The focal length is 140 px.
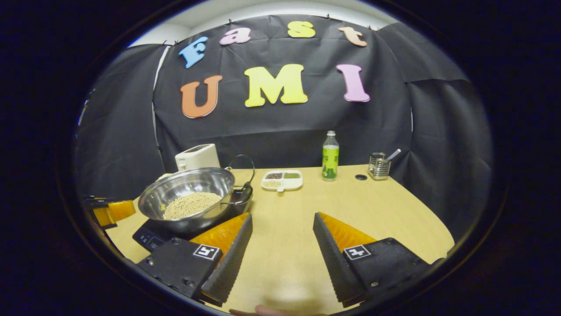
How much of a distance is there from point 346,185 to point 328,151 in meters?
0.163

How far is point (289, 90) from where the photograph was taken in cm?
70.8

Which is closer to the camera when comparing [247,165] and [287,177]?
[287,177]

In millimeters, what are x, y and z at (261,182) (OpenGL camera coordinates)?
(-79, -95, -558)

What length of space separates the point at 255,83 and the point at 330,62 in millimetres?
490

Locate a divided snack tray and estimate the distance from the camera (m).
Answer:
[282, 180], 0.551 m

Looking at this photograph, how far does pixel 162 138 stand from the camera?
27.76 inches

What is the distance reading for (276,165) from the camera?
832mm

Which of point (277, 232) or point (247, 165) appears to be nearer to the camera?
point (277, 232)

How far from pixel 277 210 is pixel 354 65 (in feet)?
3.269

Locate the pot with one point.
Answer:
(188, 197)

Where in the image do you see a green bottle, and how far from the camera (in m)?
[329,156], 0.502 m

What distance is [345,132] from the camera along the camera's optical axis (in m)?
0.741

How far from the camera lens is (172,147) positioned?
75.1 centimetres

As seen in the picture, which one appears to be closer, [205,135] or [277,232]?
[277,232]

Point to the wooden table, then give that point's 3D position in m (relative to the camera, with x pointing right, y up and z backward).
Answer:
(350, 206), at (0.209, -0.151, -0.371)

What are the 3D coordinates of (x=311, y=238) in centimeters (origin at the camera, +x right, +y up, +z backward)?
(6.9, -19.8, -27.1)

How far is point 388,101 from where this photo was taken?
2.089 ft

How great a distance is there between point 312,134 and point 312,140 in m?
0.037

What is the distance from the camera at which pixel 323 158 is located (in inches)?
21.06

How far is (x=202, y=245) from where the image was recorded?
6.7 centimetres

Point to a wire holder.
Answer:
(379,166)
